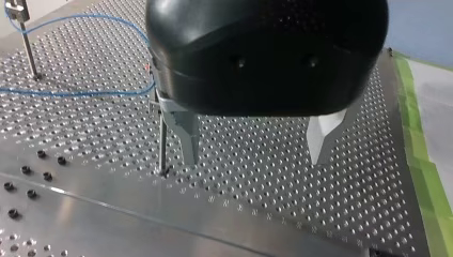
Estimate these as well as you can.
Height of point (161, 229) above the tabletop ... 0.0 centimetres
